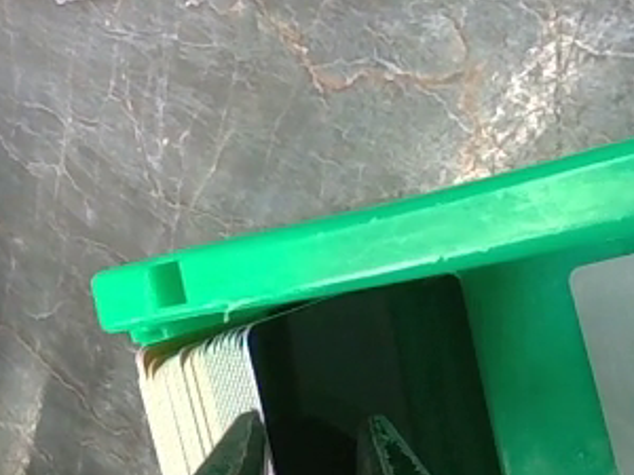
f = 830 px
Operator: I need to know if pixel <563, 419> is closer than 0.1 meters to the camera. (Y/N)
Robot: N
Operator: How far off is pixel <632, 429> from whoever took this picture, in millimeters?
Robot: Its depth is about 167 millimeters.
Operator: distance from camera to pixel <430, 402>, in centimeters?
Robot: I'd say 16.8 centimeters.
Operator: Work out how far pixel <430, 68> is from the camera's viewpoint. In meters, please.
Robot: I'd say 0.186 meters.
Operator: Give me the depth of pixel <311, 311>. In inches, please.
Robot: 6.0 inches from the camera.
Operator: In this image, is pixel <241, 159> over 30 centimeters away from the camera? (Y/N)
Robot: N
